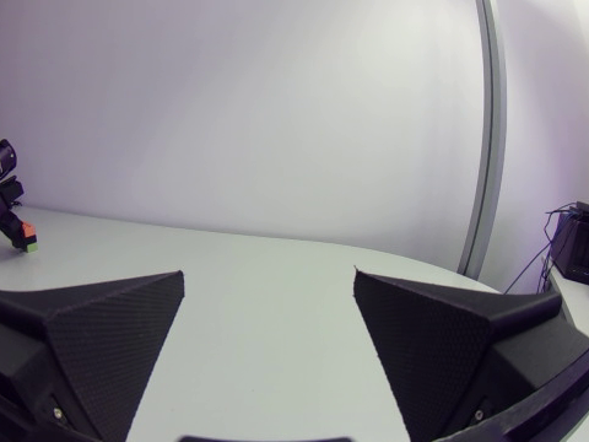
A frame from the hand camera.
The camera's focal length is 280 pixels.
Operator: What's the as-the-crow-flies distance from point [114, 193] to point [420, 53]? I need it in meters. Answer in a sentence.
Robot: The 3D distance between point [114, 193] and point [420, 53] comes to 1.059m.
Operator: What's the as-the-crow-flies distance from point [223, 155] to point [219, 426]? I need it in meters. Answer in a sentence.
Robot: The 3D distance between point [223, 155] and point [219, 426] comes to 0.667m.
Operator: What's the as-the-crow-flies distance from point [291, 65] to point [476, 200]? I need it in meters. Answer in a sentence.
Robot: The 3D distance between point [291, 65] and point [476, 200] comes to 0.616m.
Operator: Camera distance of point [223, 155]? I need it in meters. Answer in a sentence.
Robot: From the lens, point [223, 155] is about 0.740m away.
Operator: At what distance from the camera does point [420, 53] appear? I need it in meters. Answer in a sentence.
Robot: The camera depth at point [420, 53] is 0.701m.
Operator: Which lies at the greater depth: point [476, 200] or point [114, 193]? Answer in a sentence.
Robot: Of the pair point [476, 200] and point [114, 193], the one farther out is point [114, 193].
